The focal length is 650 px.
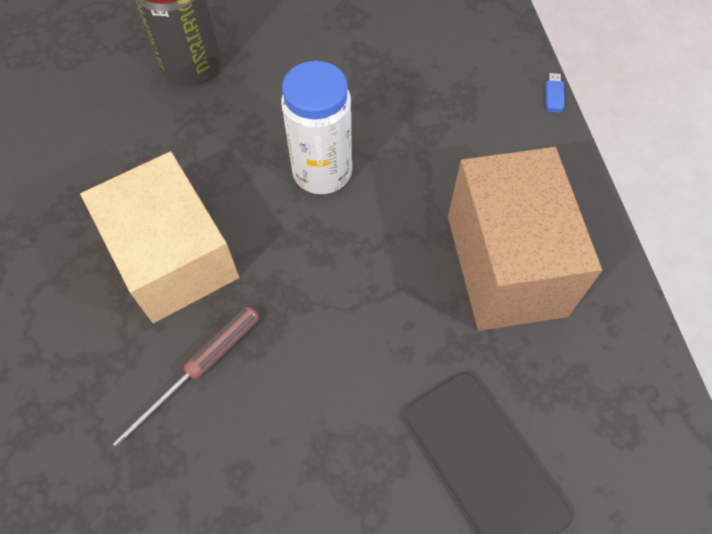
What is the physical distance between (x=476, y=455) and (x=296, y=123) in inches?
12.39

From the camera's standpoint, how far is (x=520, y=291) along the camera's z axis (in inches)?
20.47

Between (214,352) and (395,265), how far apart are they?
185 millimetres

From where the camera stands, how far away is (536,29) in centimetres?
75.8

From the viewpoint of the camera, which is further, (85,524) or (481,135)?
(481,135)

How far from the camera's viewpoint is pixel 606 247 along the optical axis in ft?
2.052

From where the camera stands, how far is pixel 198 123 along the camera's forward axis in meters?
0.697

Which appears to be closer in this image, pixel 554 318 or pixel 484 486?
pixel 484 486

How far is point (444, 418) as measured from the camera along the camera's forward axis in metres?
0.543

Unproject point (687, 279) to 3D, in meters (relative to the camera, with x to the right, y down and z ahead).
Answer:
(0.774, 0.028, 1.523)

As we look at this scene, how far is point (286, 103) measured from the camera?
1.823 feet

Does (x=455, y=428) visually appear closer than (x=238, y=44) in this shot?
Yes

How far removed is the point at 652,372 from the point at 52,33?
73.7 cm

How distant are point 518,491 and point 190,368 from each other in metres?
0.287

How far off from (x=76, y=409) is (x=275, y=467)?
17.9 cm

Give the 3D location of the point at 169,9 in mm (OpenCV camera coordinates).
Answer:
(-179, -247, 626)

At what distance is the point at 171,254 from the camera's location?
0.548m

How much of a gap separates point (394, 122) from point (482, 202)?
0.653 ft

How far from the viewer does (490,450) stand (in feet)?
1.741

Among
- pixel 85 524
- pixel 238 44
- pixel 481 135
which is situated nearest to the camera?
pixel 85 524

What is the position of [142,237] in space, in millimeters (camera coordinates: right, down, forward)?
(-181, -25, 555)

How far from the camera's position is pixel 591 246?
1.698ft

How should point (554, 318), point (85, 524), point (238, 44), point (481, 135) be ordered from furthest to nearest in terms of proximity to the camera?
point (238, 44) > point (481, 135) > point (554, 318) > point (85, 524)
